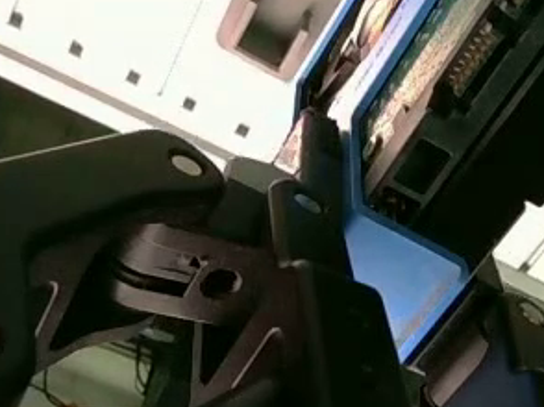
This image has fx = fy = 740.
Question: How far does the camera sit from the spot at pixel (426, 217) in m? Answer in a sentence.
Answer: The spot at pixel (426, 217) is at a depth of 0.137 m.

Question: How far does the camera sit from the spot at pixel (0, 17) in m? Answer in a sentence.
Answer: The spot at pixel (0, 17) is at a depth of 0.486 m.

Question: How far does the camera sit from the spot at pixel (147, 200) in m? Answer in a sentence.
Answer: The spot at pixel (147, 200) is at a depth of 0.103 m.

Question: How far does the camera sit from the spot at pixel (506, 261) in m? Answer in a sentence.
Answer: The spot at pixel (506, 261) is at a depth of 0.544 m.

